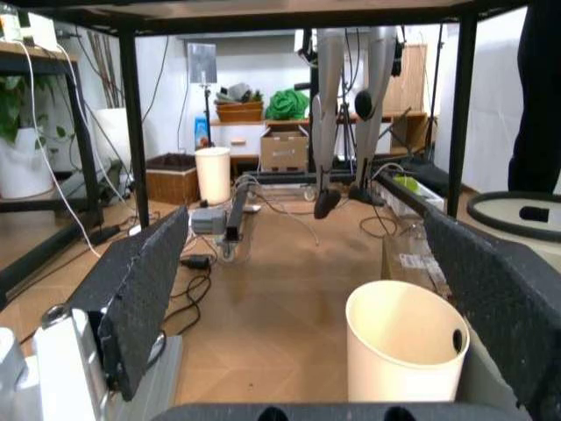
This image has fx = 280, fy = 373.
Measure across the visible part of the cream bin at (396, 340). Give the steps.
True span ≈ 22.2 cm
Opposite edges: (347, 341), (469, 340)
Span in the image = sqrt((469 - 347)^2 + (341 - 340)^2) = 122 px
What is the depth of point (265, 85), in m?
2.599
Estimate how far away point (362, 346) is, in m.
0.524
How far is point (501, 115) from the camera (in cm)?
163.8
